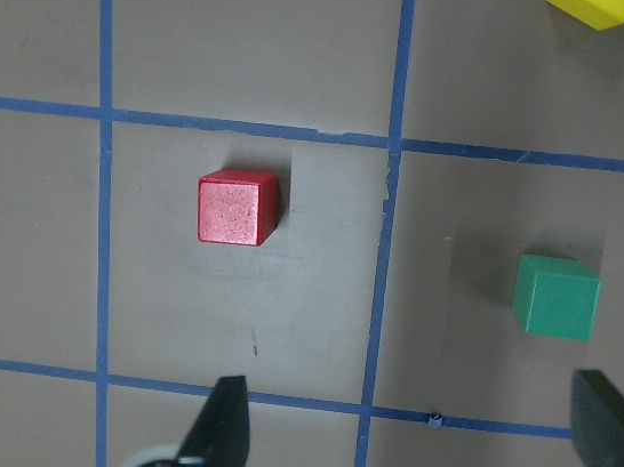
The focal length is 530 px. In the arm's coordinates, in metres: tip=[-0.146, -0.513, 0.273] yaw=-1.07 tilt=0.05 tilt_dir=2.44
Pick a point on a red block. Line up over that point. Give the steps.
Red block: pixel (238, 199)
Going straight down, the gripper lands at: (397, 220)
Offset right in the picture ≈ -0.116 m
Offset up in the picture ≈ 0.026 m
Picture right, in the arm's axes = (cos(yaw), sin(yaw)) = (cos(-1.07), sin(-1.07)) = (0.480, -0.877)
Picture up, in the arm's axes = (-sin(yaw), cos(yaw)) = (0.877, 0.480)
Move = offset right × picture right + offset up × picture up = -0.116 × (0.480, -0.877) + 0.026 × (0.877, 0.480) = (-0.033, 0.114) m
New position = tip + move = (-0.146, -0.513) + (-0.033, 0.114) = (-0.179, -0.399) m
Length of the move = √((-0.033)² + 0.114²) = 0.119 m
Already lined up (within 0.02 m)? 0.119 ≥ 0.02, so no
